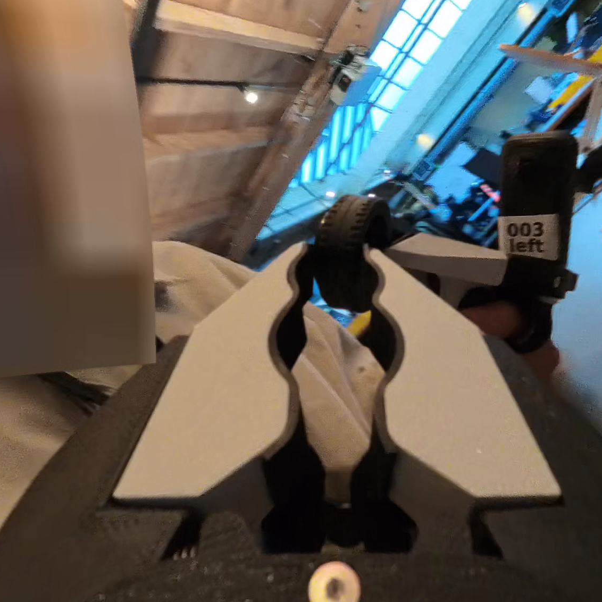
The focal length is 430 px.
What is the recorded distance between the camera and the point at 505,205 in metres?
0.274

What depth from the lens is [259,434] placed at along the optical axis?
0.074m

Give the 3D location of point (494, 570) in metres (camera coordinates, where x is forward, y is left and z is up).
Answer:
(0.049, -0.023, -0.032)

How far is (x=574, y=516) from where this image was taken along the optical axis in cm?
5.8

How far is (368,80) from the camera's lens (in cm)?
490.0

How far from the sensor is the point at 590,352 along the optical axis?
0.978 feet

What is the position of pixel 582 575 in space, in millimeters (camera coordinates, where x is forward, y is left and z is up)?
(51, -36, -35)

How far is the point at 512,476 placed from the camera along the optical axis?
6.3 cm

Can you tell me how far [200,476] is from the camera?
2.69 inches

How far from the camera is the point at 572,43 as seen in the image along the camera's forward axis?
3.191 m

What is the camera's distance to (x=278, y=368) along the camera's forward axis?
0.086m
